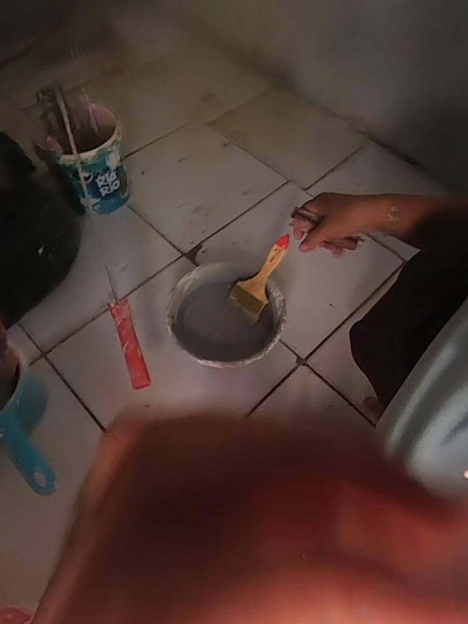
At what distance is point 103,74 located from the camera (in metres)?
1.392

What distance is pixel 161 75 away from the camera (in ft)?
4.312

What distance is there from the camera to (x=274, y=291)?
0.700m

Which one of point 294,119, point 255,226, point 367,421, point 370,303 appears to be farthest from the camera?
point 294,119

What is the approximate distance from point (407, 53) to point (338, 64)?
0.183 meters

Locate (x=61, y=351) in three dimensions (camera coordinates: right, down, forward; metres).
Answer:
(-0.303, 0.069, 0.695)

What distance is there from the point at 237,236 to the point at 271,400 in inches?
13.70

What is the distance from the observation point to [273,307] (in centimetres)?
69.5

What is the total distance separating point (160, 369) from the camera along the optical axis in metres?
0.689

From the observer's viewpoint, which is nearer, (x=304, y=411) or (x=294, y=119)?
(x=304, y=411)

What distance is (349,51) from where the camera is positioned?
0.929m

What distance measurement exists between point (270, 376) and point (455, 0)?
0.718m

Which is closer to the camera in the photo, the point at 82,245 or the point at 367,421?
the point at 367,421

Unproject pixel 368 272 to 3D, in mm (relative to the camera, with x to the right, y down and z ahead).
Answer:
(274, -80, 808)

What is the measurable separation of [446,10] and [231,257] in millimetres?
603

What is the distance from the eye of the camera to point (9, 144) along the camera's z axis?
0.624 meters

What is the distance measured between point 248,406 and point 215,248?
0.325 metres

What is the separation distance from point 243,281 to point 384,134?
643mm

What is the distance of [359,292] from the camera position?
827mm

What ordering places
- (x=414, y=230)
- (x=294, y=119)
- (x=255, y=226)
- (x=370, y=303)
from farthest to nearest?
(x=294, y=119), (x=255, y=226), (x=370, y=303), (x=414, y=230)

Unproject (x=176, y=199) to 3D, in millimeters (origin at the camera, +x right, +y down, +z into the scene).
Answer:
(-129, -250, 887)

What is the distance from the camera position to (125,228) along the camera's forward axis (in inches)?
32.18

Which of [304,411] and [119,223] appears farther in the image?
[119,223]
